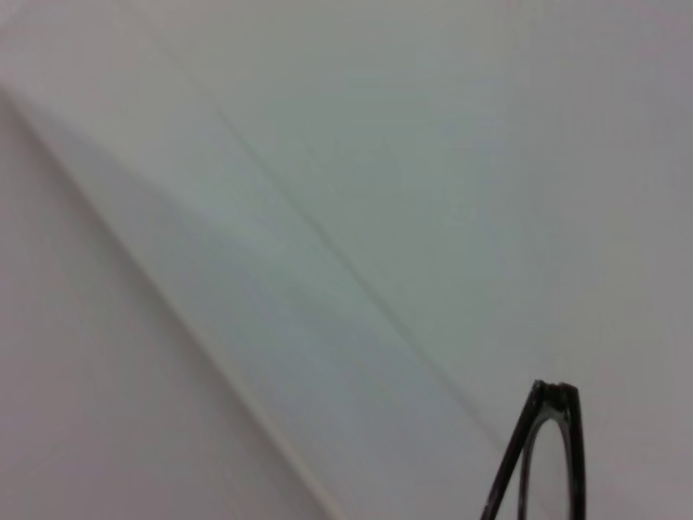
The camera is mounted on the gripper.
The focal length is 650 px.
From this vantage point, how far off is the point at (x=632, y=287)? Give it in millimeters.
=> Somewhere near 426 mm.
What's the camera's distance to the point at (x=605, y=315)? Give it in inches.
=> About 17.4 in.
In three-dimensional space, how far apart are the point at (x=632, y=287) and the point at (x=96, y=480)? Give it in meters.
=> roughly 0.612 m
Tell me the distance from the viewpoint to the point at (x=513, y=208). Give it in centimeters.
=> 46.2 cm or so.
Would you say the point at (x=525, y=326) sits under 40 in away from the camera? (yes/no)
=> yes
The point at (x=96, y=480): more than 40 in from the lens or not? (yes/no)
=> no
